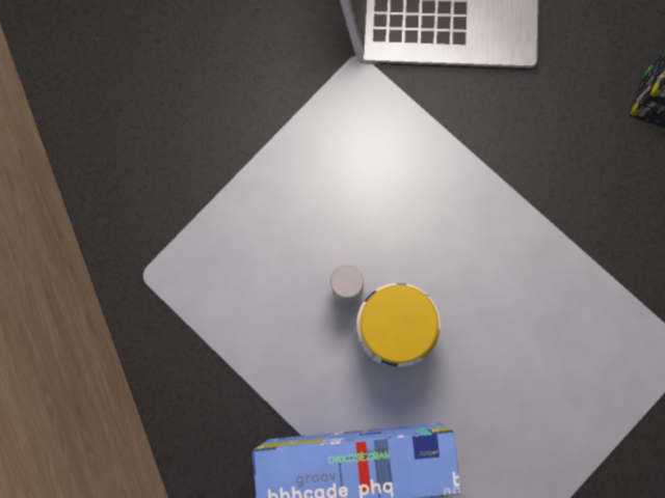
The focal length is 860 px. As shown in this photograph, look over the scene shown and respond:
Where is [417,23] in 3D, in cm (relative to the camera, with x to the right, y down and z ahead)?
(10.1, -27.1, 102.8)

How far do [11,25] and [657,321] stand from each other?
0.85 metres

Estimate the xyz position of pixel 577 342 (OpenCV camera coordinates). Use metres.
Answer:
(0.279, 0.107, 0.980)

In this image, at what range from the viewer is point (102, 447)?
5.949 feet

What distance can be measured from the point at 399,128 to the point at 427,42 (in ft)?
0.35

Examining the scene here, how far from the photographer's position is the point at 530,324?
985mm

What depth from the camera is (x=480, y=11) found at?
1.03 m

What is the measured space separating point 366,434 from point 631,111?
0.49 meters

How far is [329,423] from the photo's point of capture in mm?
977

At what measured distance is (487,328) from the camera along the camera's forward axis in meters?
0.99

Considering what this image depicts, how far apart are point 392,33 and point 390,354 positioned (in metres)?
0.39

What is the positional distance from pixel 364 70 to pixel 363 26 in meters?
0.06

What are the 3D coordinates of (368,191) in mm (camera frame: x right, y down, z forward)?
(42, -68, 1014)

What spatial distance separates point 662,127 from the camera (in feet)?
3.32

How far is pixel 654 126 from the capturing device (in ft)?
3.33

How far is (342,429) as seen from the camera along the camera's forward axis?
38.40 inches

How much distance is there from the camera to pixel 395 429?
0.94 m
